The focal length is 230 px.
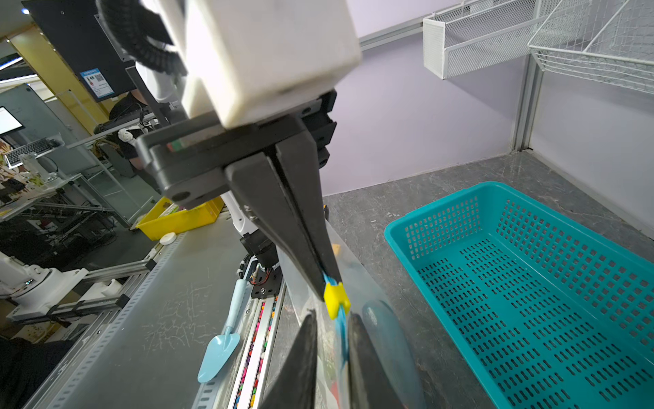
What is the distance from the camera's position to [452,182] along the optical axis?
2.205ft

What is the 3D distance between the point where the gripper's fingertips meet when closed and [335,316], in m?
0.009

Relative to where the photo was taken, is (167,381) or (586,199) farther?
(586,199)

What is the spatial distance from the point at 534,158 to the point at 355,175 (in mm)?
516

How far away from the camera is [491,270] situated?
44.0 cm

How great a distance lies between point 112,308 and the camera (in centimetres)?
66.3

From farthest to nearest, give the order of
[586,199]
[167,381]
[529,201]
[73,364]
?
1. [73,364]
2. [586,199]
3. [167,381]
4. [529,201]

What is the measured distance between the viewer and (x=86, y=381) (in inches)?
20.04

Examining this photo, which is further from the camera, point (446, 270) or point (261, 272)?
point (261, 272)

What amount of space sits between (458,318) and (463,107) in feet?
1.823

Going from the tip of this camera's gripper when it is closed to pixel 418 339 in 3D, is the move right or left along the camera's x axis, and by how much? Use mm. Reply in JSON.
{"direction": "right", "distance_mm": 150}

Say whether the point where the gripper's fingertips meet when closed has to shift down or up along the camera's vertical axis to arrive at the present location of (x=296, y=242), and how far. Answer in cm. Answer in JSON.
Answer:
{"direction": "up", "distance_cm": 2.9}

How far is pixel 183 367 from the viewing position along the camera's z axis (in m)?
0.468

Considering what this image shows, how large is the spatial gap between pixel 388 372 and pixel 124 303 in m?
0.800

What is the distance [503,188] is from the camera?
448 millimetres

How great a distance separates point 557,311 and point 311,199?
0.473 metres

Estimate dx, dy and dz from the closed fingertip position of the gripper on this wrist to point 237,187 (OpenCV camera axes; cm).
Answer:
(-4.1, -5.4, 1.0)

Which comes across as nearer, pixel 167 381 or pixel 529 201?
pixel 529 201

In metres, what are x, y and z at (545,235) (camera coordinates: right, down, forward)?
(0.366, 0.062, 0.390)

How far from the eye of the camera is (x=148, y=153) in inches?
3.91

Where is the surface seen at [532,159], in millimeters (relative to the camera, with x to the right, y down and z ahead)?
(572, -98, 650)

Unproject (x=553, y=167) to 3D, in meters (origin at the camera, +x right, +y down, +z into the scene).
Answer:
(0.597, -0.073, 0.613)

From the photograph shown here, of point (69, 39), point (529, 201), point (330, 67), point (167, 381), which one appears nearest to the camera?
point (330, 67)

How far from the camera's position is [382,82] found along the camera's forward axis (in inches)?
25.76

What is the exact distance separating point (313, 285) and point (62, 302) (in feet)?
3.633

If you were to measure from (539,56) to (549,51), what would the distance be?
0.162ft

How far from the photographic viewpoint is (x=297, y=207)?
0.117 meters
